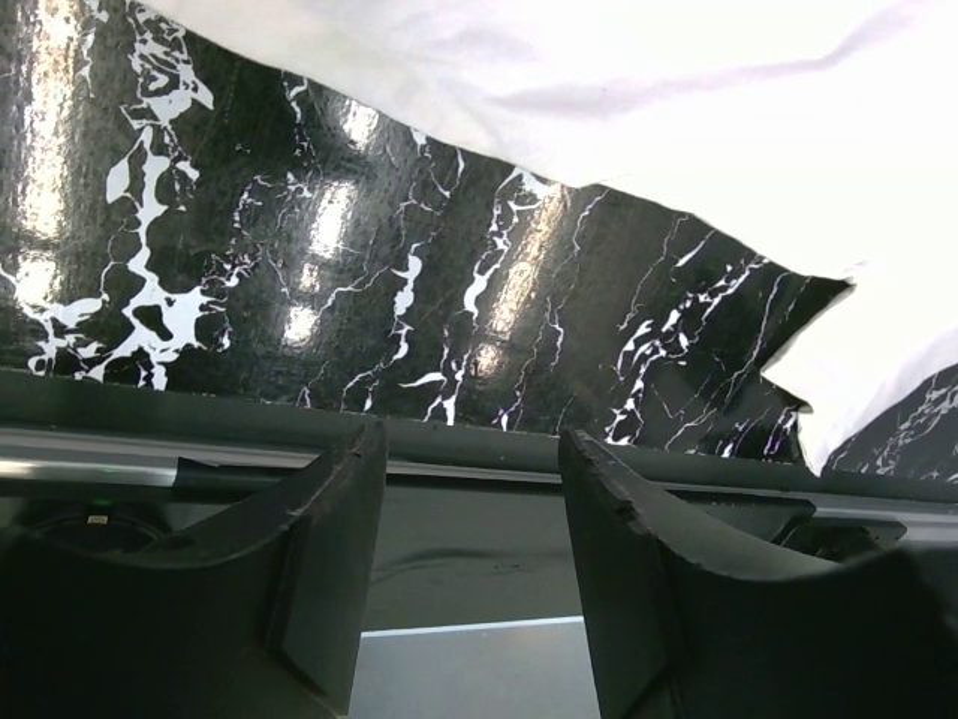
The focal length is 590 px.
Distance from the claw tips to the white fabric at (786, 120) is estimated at 237 mm.
